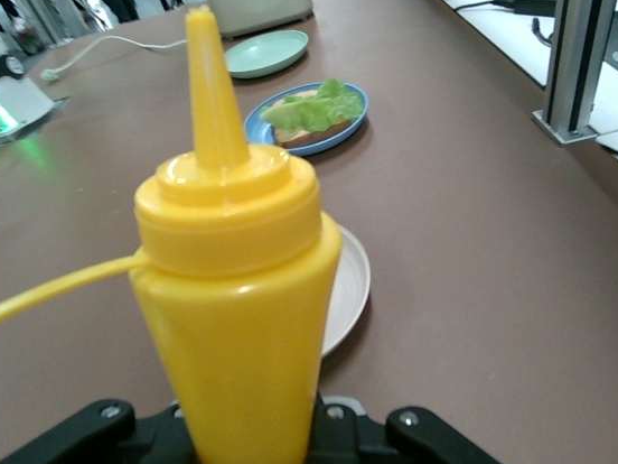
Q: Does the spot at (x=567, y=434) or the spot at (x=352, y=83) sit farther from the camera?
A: The spot at (x=352, y=83)
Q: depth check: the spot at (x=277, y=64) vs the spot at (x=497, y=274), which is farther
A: The spot at (x=277, y=64)
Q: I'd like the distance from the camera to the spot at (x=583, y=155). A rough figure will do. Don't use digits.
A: Four hundred eighty-nine millimetres
